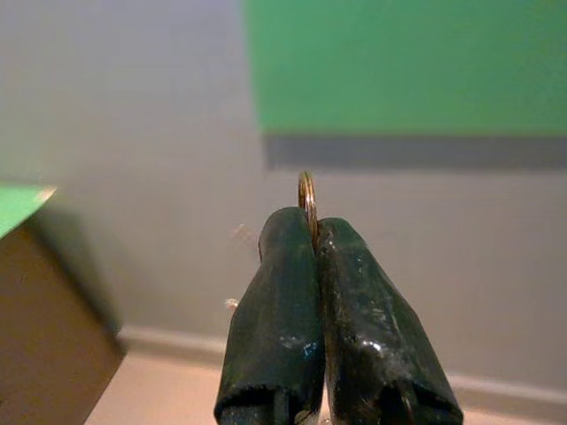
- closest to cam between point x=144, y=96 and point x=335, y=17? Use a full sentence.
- Of point x=144, y=96 and point x=335, y=17, nearest the camera position is point x=335, y=17.
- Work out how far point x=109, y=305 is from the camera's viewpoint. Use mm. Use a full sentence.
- The camera sees point x=109, y=305 at a depth of 810 millimeters.
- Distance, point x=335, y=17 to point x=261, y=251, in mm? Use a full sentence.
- The distance from point x=335, y=17 to point x=261, y=251 is 323 millimeters.
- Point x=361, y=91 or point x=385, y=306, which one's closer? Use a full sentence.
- Between point x=385, y=306 and point x=361, y=91, the lens is nearest to point x=385, y=306.
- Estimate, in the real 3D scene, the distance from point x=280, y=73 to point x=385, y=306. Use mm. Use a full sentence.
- The 3D distance between point x=280, y=73 and point x=385, y=306 comes to 359 millimeters.
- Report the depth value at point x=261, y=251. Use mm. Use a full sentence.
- Point x=261, y=251 has a depth from the camera of 82 millimeters.
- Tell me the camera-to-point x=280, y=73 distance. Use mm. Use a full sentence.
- The distance between the lens and point x=280, y=73 is 381 millimeters.
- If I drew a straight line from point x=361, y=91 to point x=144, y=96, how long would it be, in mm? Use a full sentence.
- The distance from point x=361, y=91 to point x=144, y=96 is 268 millimeters.
